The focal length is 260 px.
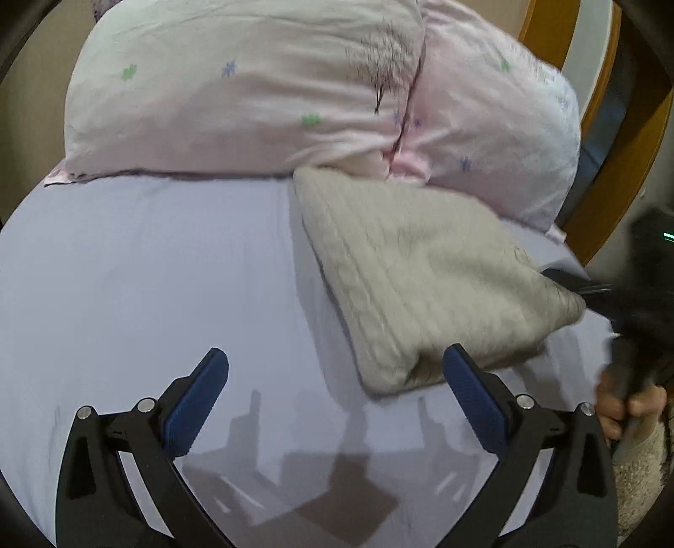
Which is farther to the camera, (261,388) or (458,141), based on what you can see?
(458,141)

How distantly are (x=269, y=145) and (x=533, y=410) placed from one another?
325 millimetres

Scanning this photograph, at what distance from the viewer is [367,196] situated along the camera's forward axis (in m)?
0.220

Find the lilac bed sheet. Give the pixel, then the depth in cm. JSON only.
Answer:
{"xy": [147, 274], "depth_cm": 16.5}

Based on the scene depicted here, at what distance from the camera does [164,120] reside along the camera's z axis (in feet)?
0.710

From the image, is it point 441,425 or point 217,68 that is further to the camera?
point 217,68

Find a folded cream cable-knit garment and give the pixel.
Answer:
[426, 278]

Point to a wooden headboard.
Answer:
(607, 177)

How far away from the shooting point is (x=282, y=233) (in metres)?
0.230

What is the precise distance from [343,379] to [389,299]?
6.0 cm

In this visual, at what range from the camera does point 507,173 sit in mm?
354

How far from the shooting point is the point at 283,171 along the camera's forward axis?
11.82 inches

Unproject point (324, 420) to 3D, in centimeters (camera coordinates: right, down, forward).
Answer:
(-0.6, 8.6, 13.6)

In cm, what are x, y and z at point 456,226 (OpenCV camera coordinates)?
(11.1, -4.3, 21.8)

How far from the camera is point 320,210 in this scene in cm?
20.5

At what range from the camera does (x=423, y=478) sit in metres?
0.118

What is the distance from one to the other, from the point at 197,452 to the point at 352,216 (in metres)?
0.188

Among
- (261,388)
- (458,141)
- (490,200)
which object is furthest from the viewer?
(490,200)

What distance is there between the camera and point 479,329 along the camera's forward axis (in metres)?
0.146
